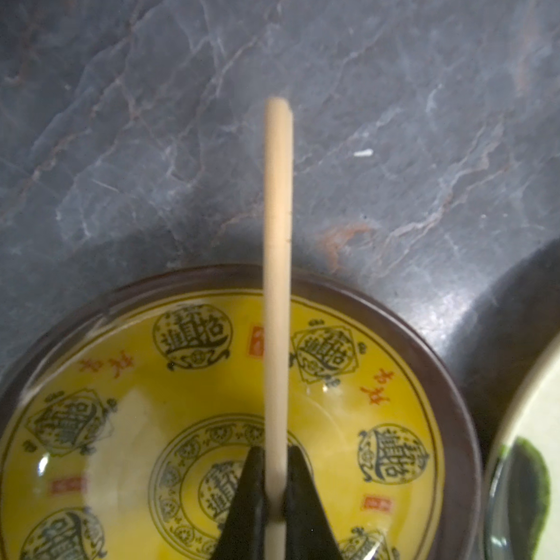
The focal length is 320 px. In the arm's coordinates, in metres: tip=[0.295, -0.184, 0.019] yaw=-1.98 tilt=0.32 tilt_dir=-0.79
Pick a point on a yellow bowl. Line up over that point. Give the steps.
Yellow bowl: at (136, 384)
Going straight down, the gripper lands at: (269, 431)
Gap right in the picture: about -0.041 m
Gap up in the picture: about 0.021 m
Picture right, in the arm's axes = (cos(yaw), sin(yaw)) = (cos(-1.98), sin(-1.98)) = (-0.398, -0.917)
Picture up, in the arm's axes = (-sin(yaw), cos(yaw)) = (0.917, -0.398)
Move = gap right * picture right + gap up * picture up = -0.041 * (-0.398, -0.917) + 0.021 * (0.917, -0.398) = (0.036, 0.029) m
New position = tip + move = (0.295, -0.184) + (0.036, 0.029) = (0.331, -0.155) m
Distance to move = sqrt(0.036^2 + 0.029^2) = 0.046 m
Lined up to begin with (within 0.02 m)? 0.046 >= 0.02, so no
